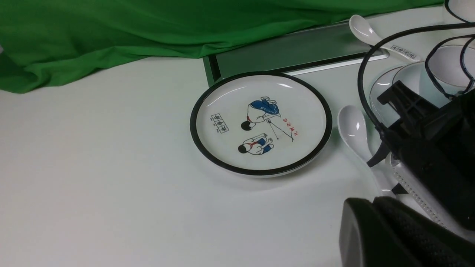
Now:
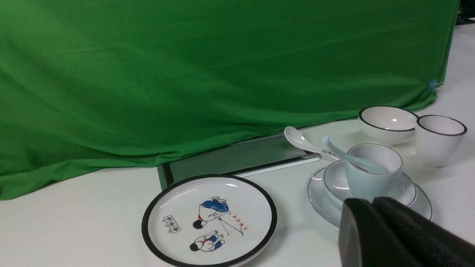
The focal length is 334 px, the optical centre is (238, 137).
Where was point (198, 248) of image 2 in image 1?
[246, 150]
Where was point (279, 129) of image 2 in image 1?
[342, 16]
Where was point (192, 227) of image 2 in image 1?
[240, 128]
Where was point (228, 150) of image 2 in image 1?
[281, 42]
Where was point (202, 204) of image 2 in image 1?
[251, 104]
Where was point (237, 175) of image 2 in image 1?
[290, 72]
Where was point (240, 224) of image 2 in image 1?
[291, 128]
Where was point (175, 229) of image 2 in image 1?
[223, 129]
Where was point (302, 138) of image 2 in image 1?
[370, 30]
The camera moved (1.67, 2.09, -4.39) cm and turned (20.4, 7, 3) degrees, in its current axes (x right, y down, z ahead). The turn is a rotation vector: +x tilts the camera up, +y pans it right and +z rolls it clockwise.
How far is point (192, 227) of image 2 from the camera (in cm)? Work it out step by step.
Match in image 1: (240, 128)
Lens distortion: small
Corrected for the turn = (240, 128) rotated by (-20.4, -7, -3) degrees = (200, 253)
Disparity in y = 253 - 227 = 26 px
Pixels from centre = 253 - 137 = 116 px
Depth = (focal length · move down - pixels from centre · move ahead) / disparity = (334 · 2.09 - 116 · (-4.39)) / 26 = (698.06 - (-509.24)) / 26 = 1207.3 / 26 = 46.4 cm
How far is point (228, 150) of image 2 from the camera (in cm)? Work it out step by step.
Match in image 1: (281, 42)
Lens distortion: small
Corrected for the turn = (281, 42) rotated by (-20.4, -7, -3) degrees = (237, 163)
Disparity in y = 163 - 150 = 13 px
Pixels from centre = 163 - 137 = 26 px
Depth = (focal length · move down - pixels from centre · move ahead) / disparity = (334 · 2.09 - 26 · (-4.39)) / 13 = (698.06 - (-114.14)) / 13 = 812.2 / 13 = 62.5 cm
